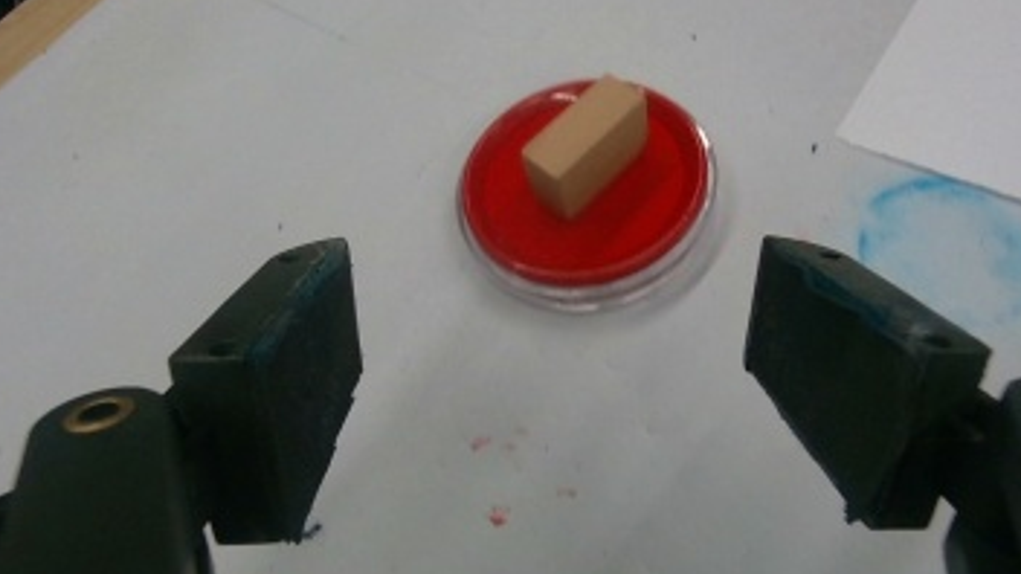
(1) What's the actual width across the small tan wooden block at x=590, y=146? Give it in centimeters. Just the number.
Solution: 2.3
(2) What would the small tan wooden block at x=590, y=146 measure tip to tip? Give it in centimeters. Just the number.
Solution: 4.0
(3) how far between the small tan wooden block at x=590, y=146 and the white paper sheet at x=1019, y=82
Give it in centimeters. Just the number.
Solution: 13.7
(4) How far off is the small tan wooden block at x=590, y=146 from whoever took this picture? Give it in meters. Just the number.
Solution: 0.169
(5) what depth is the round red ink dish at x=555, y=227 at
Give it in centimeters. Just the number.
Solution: 18.9
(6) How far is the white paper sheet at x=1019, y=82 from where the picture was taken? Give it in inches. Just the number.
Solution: 7.5
